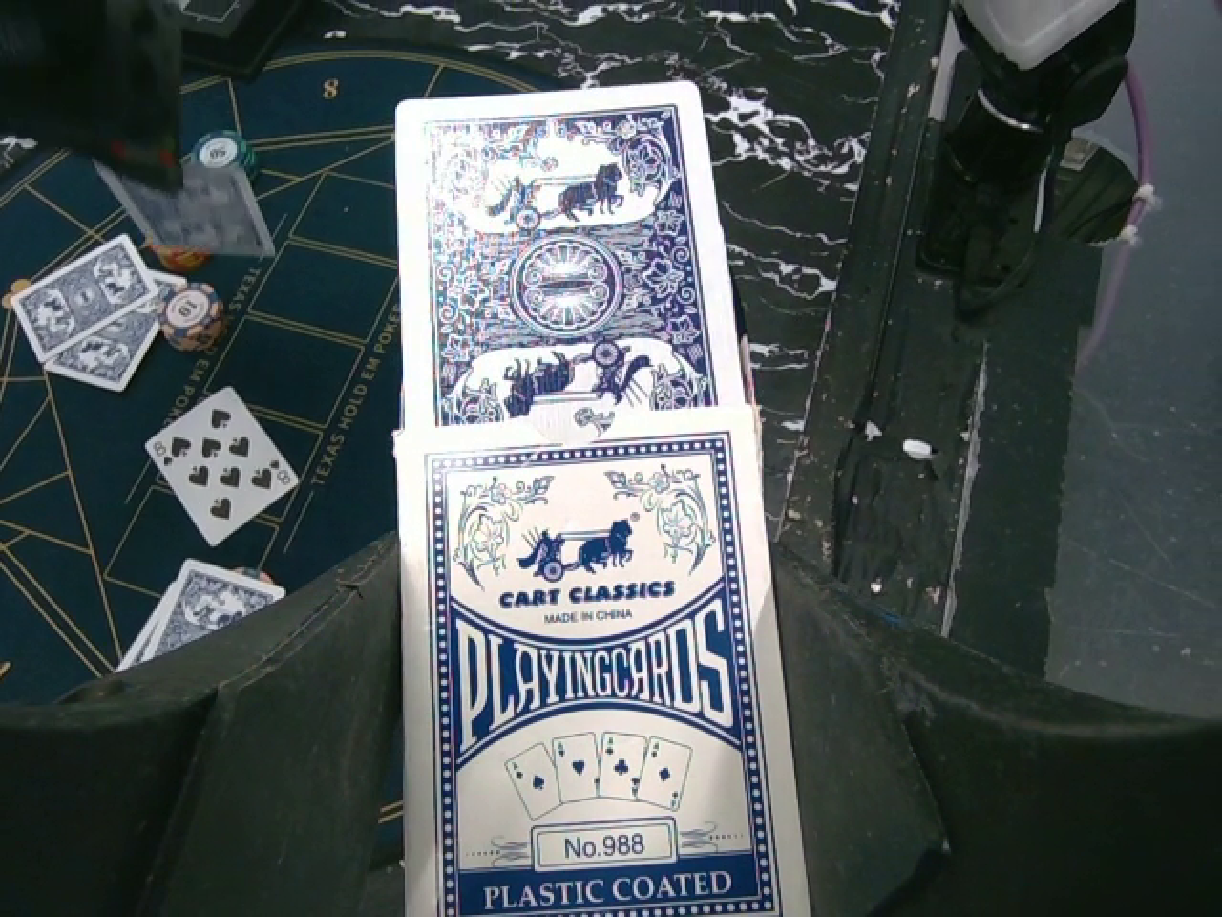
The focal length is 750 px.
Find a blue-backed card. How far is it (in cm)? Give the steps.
Position in the image: (562, 247)
Edges: (403, 276), (725, 255)
Apparent size = sqrt((725 - 403)^2 + (276 - 255)^2) = 323 px
Actual size: about 6.3 cm
Depth = focal length * actual size / apparent size = 750 * 6.3 / 323 = 14.6 cm
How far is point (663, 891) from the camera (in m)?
0.12
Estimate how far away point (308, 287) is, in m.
0.50
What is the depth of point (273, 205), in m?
0.53
